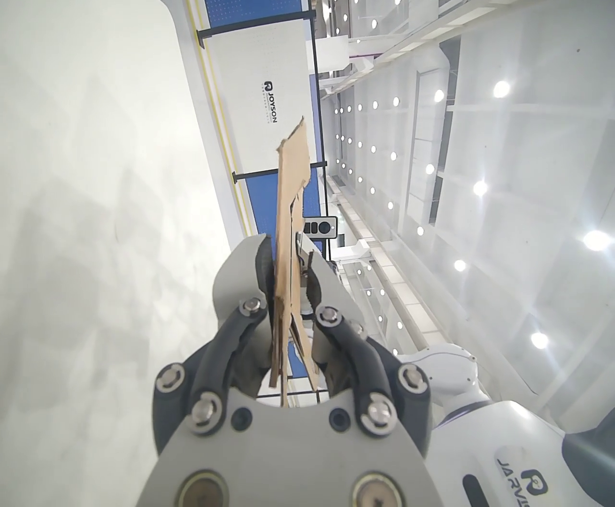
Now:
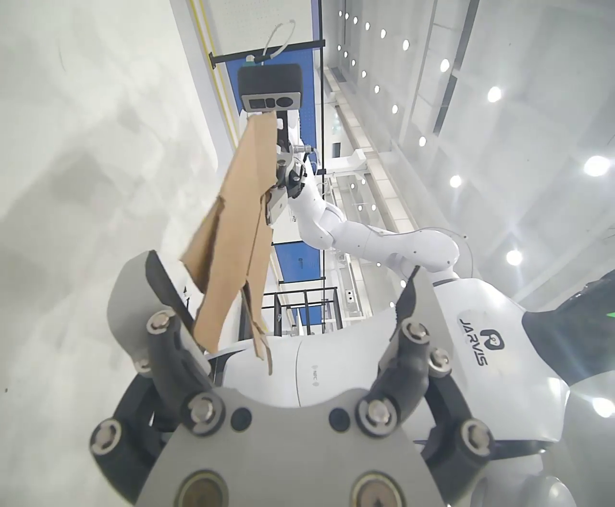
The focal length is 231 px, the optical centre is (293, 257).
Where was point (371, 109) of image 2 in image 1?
[369, 206]
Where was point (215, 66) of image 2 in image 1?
[237, 181]
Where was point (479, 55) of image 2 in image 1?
[459, 159]
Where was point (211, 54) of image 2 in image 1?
[234, 173]
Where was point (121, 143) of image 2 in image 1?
[152, 291]
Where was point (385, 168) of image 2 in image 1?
[389, 255]
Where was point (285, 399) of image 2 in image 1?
out of view
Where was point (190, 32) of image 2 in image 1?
[216, 157]
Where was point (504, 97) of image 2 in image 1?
[490, 189]
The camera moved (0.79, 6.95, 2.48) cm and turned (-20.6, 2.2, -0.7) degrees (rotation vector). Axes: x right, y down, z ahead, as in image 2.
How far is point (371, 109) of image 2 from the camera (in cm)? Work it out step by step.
Match in image 1: (369, 206)
Lens distortion: small
Without the rotation = (369, 206) rotated by (20.6, -2.2, 0.7) degrees = (372, 109)
Shift in x = 372 - 371 = 1 px, too small to triangulate
Depth ≈ 615.8 cm
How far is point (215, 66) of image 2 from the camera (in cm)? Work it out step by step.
Match in image 1: (237, 181)
Lens distortion: too large to triangulate
Depth ≈ 232.1 cm
